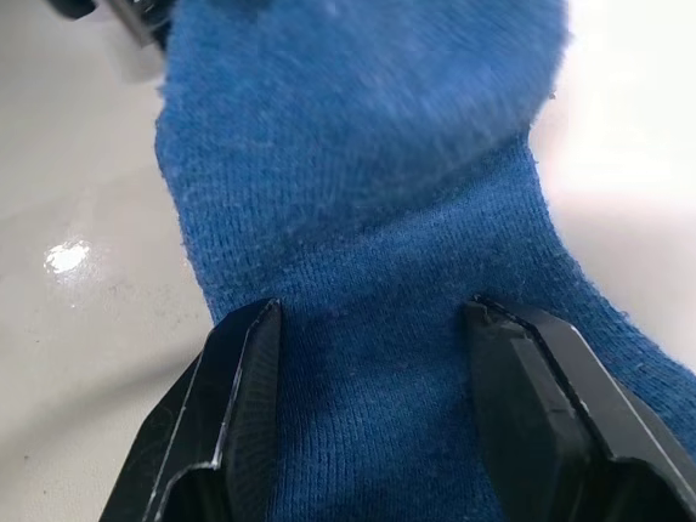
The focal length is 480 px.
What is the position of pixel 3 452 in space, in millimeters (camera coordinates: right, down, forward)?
(-70, 39, 93)

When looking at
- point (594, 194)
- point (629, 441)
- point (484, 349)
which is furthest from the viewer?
point (594, 194)

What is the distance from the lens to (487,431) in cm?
8.1

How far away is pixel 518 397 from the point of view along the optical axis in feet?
0.23

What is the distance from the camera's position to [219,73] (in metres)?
0.09

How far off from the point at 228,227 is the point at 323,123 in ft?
0.09

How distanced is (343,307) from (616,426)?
0.168 feet

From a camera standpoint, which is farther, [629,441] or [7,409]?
[7,409]

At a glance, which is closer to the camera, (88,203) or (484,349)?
(484,349)

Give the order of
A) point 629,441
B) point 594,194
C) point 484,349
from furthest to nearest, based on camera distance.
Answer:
point 594,194 → point 484,349 → point 629,441

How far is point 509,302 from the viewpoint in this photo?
88 millimetres

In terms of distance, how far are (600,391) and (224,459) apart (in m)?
0.05

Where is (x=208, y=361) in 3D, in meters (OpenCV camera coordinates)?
(-0.022, 0.016, 0.075)

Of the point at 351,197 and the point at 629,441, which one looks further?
the point at 351,197

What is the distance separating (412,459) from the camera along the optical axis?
9.0 centimetres

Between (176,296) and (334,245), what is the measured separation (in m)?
0.03

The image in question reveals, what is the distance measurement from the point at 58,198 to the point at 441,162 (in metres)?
0.09

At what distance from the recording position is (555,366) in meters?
0.07

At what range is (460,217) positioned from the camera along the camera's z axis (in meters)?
0.10

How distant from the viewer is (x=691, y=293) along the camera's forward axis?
9.9 centimetres

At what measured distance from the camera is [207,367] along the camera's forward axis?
73 mm

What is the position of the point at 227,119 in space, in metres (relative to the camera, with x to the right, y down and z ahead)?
(-0.023, -0.027, 0.090)

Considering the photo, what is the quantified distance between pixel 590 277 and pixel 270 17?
0.08 m
